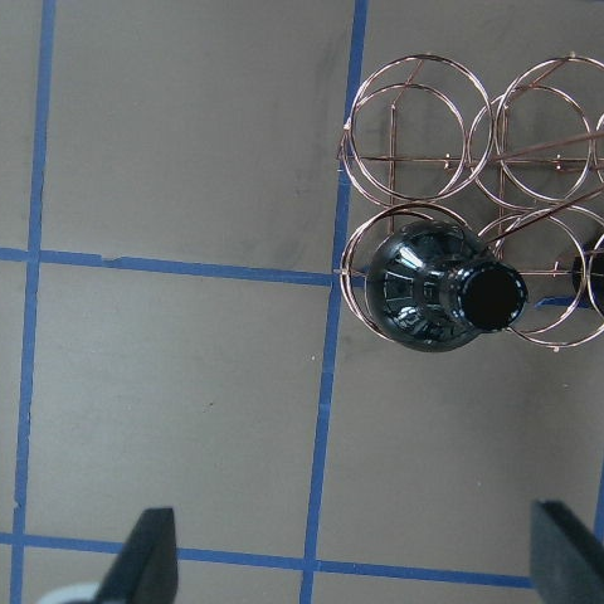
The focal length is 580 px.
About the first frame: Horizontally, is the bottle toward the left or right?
right
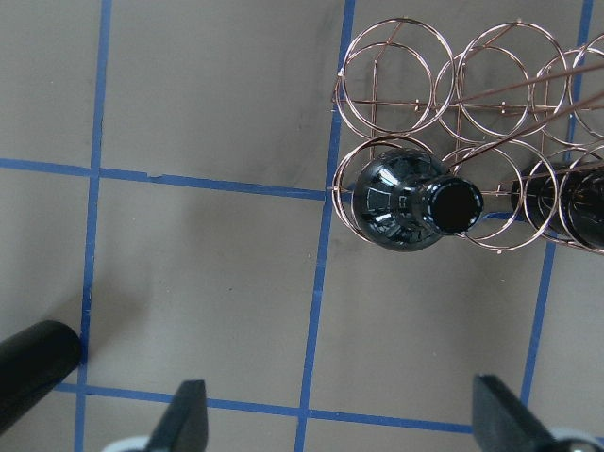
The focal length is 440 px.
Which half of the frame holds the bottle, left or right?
right
